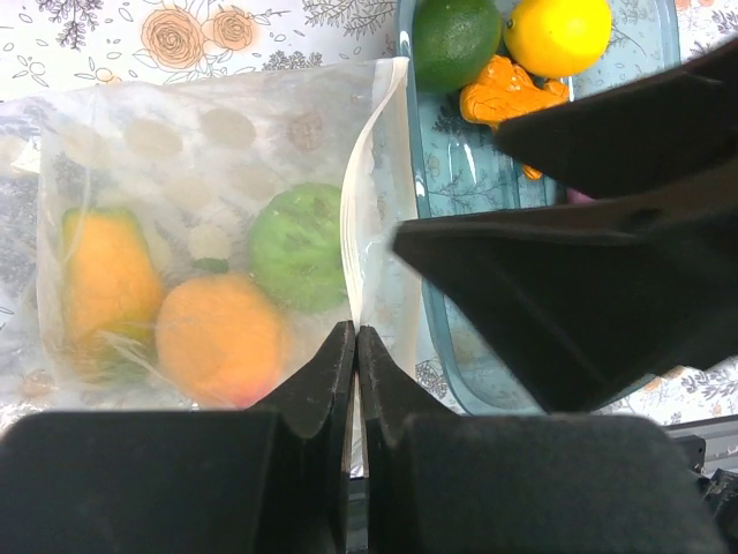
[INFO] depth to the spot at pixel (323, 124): 13.3 inches
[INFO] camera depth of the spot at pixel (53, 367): 11.6 inches
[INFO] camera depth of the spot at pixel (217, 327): 9.3 inches
